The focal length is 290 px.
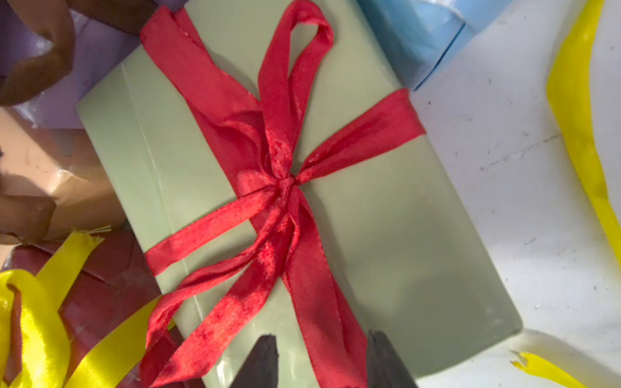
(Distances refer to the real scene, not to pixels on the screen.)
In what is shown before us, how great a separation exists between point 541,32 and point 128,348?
0.25m

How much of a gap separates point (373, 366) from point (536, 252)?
0.408ft

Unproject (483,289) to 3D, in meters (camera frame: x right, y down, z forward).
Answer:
(0.061, 0.031, 0.101)

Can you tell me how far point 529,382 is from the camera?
15.8 centimetres

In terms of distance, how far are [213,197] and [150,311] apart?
81 millimetres

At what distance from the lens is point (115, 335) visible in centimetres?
14.4

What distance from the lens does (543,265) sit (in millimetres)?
152

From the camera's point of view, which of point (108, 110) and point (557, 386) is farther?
point (557, 386)

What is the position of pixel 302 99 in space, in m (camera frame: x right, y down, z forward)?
(-0.003, -0.033, 0.108)

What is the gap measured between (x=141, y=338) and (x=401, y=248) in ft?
0.44

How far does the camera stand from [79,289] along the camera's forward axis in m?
0.15

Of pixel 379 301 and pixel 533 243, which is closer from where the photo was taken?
pixel 379 301

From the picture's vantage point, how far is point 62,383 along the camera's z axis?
13.2 centimetres

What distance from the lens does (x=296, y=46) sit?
0.11m

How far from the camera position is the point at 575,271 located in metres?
0.15

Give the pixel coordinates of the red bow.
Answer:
(286,183)

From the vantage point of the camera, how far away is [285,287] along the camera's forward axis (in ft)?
0.38

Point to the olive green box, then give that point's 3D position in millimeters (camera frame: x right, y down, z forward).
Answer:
(392, 219), at (30, 9, 106)

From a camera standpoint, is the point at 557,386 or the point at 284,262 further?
the point at 557,386
